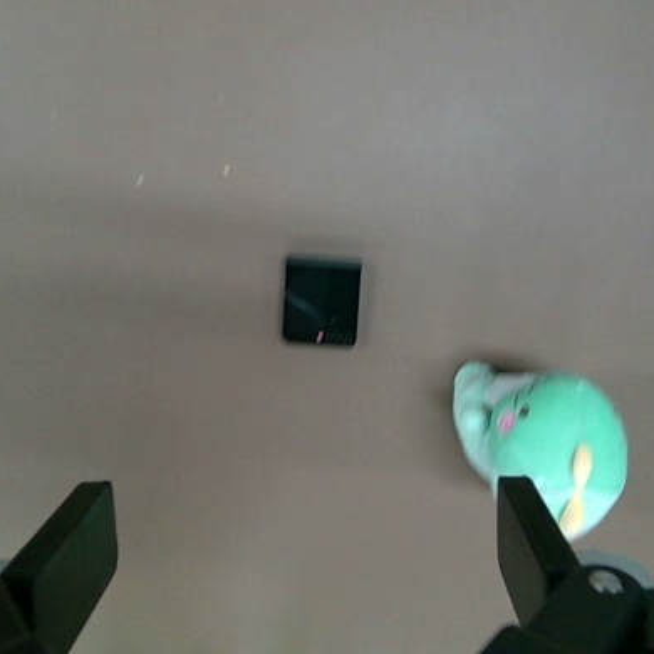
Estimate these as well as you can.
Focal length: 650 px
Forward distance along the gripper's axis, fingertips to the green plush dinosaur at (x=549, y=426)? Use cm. 29.2
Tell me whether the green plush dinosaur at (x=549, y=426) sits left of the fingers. no
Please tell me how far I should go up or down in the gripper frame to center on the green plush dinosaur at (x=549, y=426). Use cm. 9.9 down
